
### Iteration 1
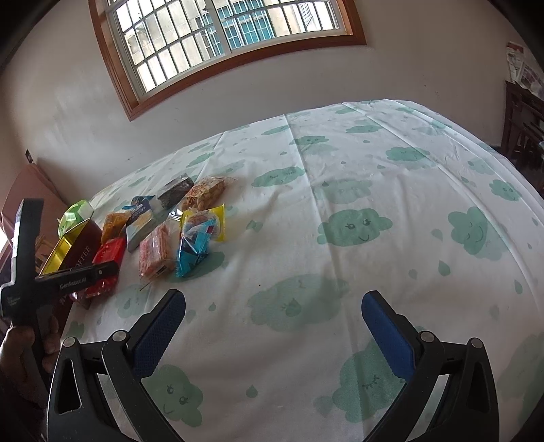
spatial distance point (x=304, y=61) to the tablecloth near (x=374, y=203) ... 110.5 centimetres.
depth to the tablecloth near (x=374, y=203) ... 18.7 centimetres.

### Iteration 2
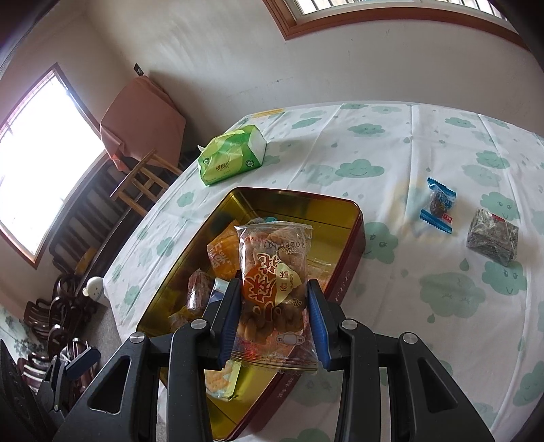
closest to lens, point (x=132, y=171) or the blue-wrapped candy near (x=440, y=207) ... The blue-wrapped candy near (x=440, y=207).
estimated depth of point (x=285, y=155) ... 37.4 centimetres.
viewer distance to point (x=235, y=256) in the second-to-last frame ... 18.9 centimetres.
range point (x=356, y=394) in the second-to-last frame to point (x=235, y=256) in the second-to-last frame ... 15.0 centimetres.
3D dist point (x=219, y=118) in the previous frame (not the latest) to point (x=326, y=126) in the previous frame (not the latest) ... 95.3 centimetres.
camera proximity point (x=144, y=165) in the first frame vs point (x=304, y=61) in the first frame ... Point (x=304, y=61) in the first frame.
